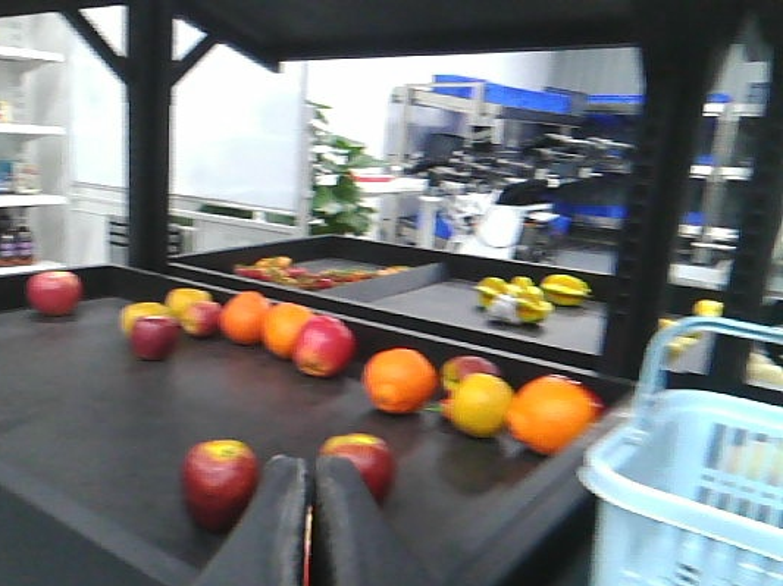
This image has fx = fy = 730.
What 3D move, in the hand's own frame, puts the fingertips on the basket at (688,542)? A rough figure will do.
Right 24 cm, down 22 cm and forward 28 cm.
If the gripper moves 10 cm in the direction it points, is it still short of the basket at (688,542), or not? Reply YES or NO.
YES.
